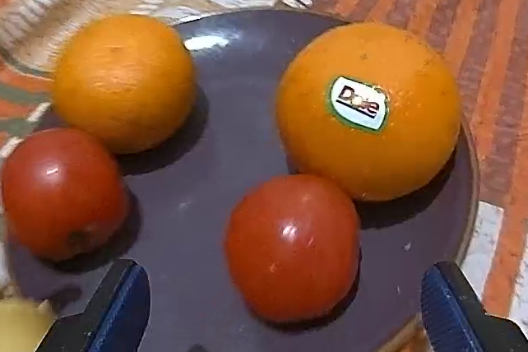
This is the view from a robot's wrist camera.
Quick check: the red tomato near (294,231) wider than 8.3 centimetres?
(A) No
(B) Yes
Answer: A
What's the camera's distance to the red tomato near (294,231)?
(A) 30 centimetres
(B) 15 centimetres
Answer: B
